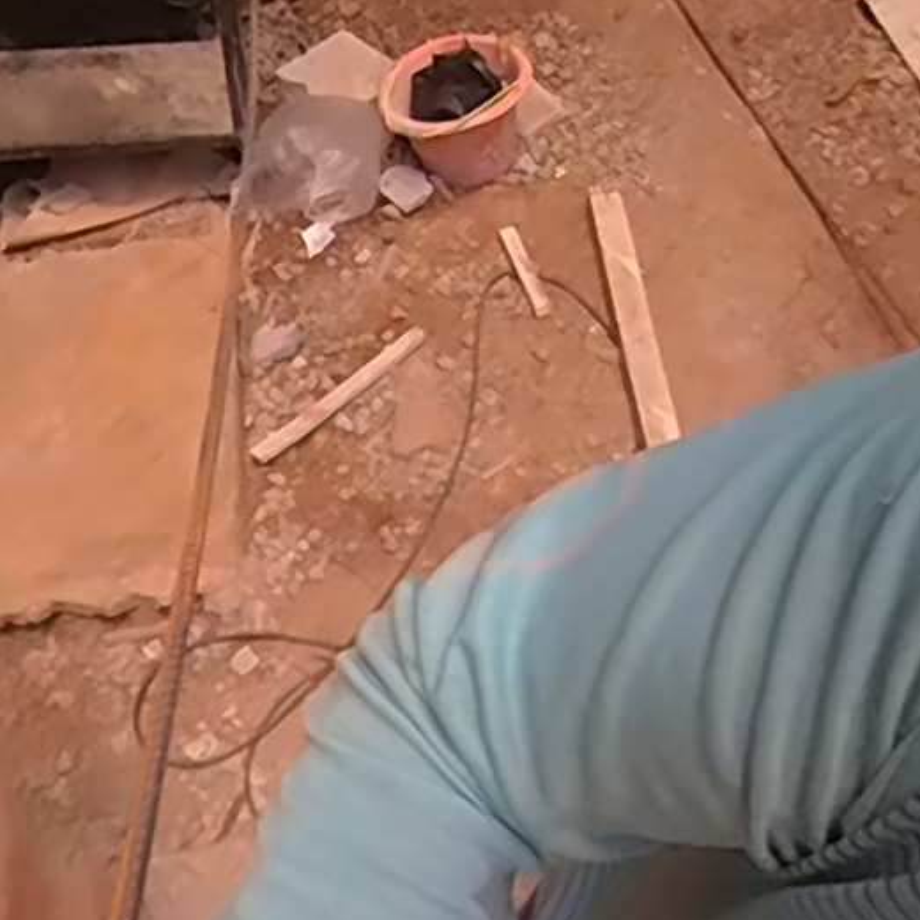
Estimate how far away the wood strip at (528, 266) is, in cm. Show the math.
Edge pixels: (504, 225), (547, 317)
Actual span ≈ 17.3 cm
Span in pixels = √((547 − 504)² + (317 − 225)²) = 102 px
Focal length ≈ 1090 px
Depth = focal length × actual span / span in pixels = 1090 × 17.3 / 102 = 184.9 cm
